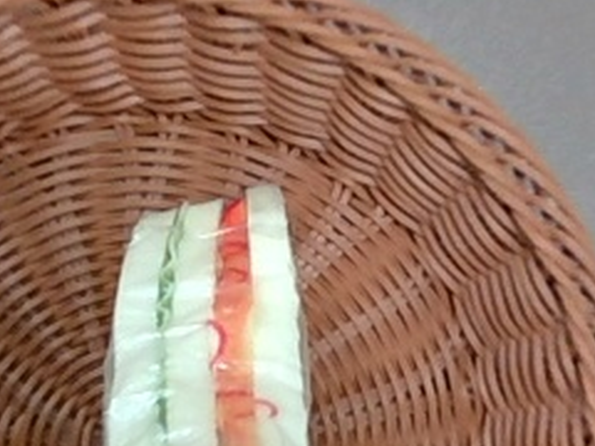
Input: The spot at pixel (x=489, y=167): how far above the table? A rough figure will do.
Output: It's 6 cm up.
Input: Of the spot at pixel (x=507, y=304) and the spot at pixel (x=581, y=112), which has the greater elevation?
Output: It's the spot at pixel (x=507, y=304).
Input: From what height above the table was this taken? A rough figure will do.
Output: It's 32 cm up.
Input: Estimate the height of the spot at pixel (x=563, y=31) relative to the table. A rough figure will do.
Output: It's 0 cm up.
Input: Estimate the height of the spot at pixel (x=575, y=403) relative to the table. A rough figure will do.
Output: It's 5 cm up.
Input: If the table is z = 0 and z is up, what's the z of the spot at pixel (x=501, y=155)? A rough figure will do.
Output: It's 5 cm up.
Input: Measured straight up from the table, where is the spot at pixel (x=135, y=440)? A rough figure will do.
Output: Its height is 10 cm.
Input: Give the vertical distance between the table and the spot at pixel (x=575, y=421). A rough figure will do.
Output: Its height is 5 cm.
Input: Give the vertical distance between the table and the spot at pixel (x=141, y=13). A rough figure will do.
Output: It's 5 cm up.
